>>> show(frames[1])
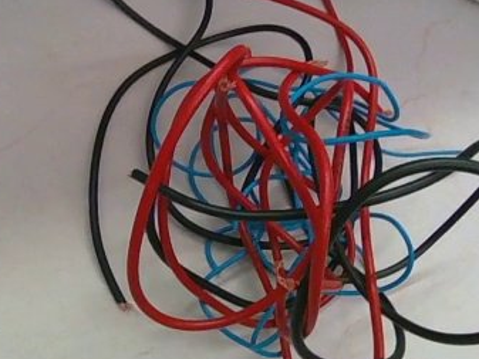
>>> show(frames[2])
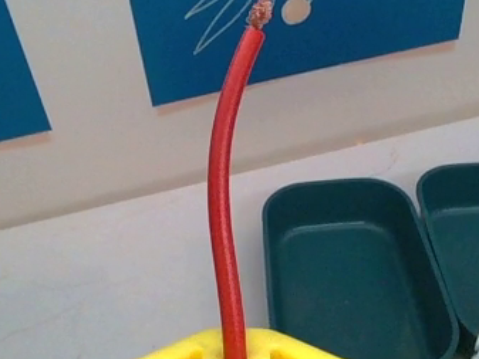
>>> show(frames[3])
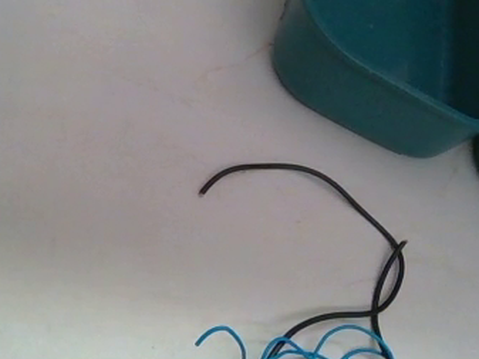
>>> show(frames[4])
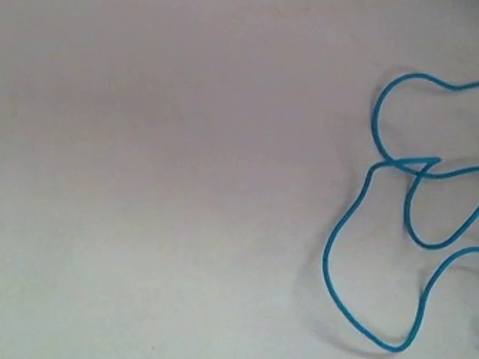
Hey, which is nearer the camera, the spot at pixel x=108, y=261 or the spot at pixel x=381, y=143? spot at pixel x=108, y=261
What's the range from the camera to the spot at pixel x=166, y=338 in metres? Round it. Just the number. 0.18
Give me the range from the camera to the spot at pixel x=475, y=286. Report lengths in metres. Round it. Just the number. 0.22
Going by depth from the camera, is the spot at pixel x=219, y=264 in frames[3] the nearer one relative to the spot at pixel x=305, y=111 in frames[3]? yes
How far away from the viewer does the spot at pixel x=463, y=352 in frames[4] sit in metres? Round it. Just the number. 0.22
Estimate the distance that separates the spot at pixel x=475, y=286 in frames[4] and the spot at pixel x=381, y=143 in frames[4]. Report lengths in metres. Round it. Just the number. 0.07
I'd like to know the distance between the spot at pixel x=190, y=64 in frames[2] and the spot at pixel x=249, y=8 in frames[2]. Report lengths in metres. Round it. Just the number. 0.10
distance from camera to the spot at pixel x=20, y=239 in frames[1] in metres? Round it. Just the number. 0.19
